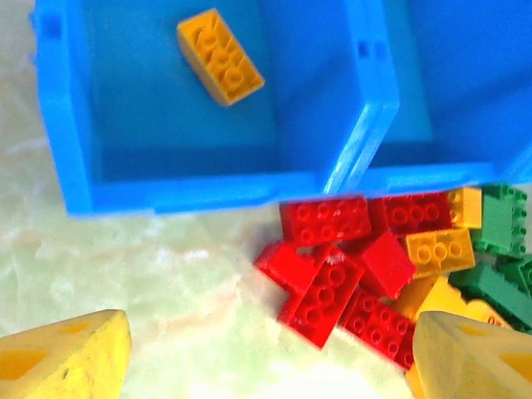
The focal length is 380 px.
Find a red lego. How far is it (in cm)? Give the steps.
Position in the image: (312, 313)
Opposite edges: (299, 333), (346, 254)
Apparent size = sqrt((346 - 299)^2 + (333 - 254)^2) = 92 px
Actual size: about 6.3 cm
Depth = focal length * actual size / apparent size = 380 * 6.3 / 92 = 26.0 cm
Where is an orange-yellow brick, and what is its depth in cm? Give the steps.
Position in the image: (210, 47)
Opposite edges: (190, 18), (243, 97)
Apparent size = sqrt((243 - 190)^2 + (97 - 18)^2) = 95 px
Actual size: about 6.5 cm
Depth = focal length * actual size / apparent size = 380 * 6.5 / 95 = 26.0 cm
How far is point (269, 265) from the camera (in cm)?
24.0
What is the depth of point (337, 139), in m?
0.21
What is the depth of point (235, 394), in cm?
24.7
